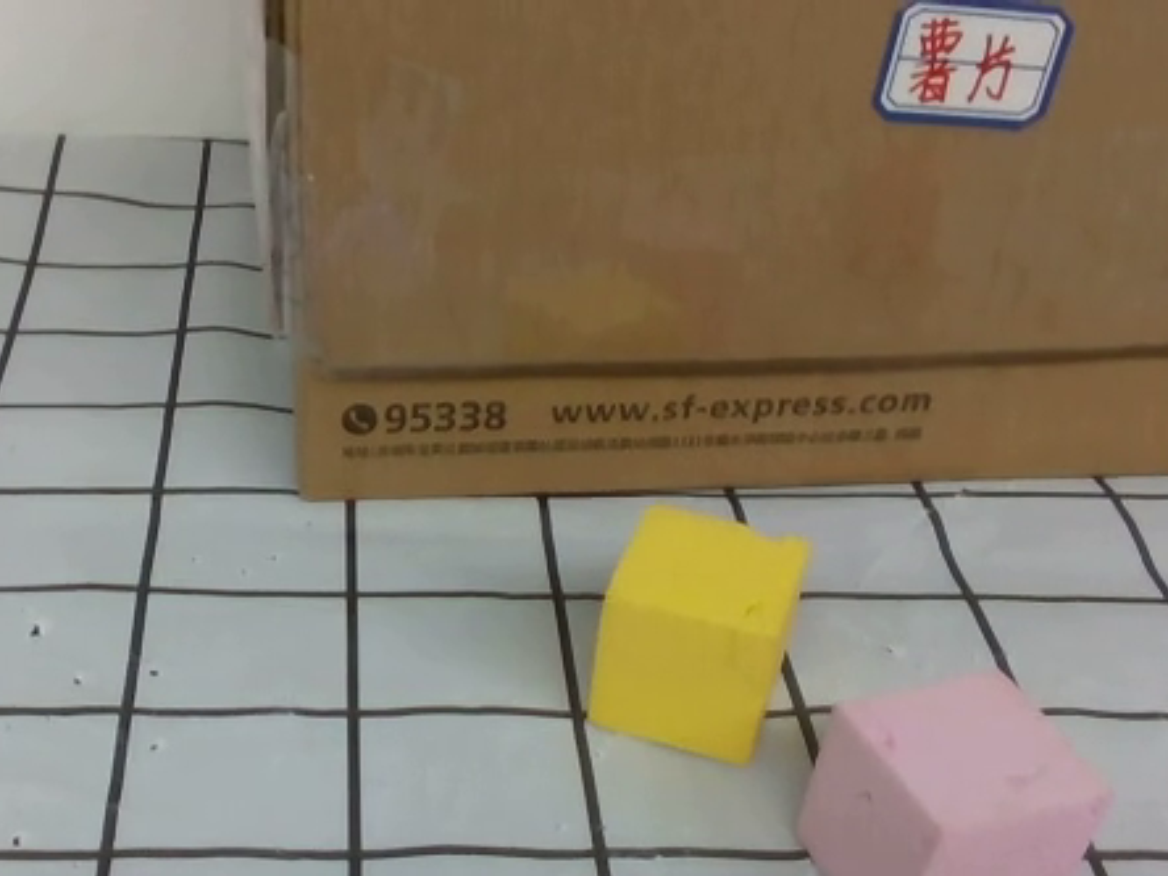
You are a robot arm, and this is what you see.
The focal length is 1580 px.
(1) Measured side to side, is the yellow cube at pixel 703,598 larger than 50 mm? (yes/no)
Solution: no
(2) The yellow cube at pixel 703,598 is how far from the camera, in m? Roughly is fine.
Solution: ~0.32 m
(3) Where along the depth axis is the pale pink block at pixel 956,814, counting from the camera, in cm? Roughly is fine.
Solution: ~28 cm
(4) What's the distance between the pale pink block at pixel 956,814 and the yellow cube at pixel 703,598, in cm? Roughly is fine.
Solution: ~7 cm
